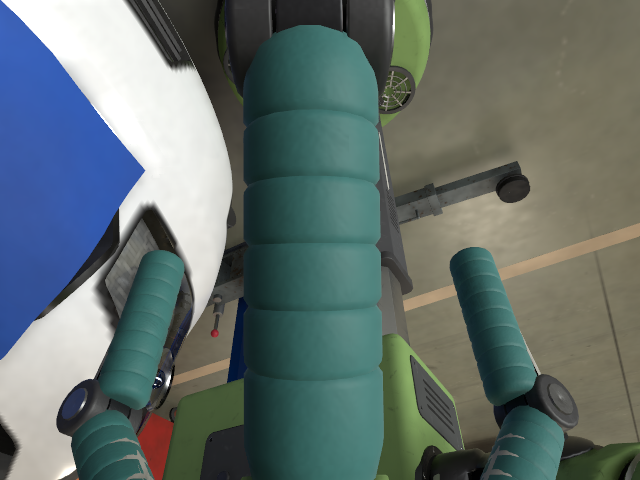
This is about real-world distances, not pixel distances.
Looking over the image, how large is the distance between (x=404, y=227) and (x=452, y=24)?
2.704 ft

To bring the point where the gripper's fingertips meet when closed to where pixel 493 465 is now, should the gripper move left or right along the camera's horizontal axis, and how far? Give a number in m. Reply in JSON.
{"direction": "right", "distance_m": 0.039}

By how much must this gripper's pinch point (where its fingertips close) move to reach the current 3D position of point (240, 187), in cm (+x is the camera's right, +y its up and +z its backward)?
(-30.2, 18.6, -163.9)

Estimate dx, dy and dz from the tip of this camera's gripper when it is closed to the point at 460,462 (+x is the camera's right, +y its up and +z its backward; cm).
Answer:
(10.7, -18.1, -21.6)

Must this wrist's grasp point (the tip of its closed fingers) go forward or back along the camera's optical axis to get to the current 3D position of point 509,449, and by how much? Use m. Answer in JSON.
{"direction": "back", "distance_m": 0.029}

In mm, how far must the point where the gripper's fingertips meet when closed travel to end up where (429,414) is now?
339

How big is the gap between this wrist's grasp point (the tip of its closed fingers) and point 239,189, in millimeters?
1684

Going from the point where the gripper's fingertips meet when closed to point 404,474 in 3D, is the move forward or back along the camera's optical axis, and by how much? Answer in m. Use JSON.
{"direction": "forward", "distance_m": 0.213}

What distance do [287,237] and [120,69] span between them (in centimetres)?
73.1

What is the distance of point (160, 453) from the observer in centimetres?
286.3

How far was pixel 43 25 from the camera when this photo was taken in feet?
1.90

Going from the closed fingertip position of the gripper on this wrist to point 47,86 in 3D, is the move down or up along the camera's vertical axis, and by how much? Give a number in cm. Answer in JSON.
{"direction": "up", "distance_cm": 17.5}

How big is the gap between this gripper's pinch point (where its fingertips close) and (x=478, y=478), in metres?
0.29

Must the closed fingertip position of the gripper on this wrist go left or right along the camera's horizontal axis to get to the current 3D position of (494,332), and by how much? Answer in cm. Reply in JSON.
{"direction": "right", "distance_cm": 4.9}

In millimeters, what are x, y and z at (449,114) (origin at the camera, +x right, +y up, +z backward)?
(432, 419, -1549)

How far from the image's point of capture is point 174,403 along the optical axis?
123.26 inches

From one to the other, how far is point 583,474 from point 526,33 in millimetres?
1389

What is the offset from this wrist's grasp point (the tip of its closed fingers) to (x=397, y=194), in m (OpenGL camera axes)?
(0.302, 0.163, -1.670)

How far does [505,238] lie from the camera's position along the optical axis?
1.99 metres

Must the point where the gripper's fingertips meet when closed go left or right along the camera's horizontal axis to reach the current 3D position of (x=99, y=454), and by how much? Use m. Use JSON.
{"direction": "left", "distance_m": 0.047}
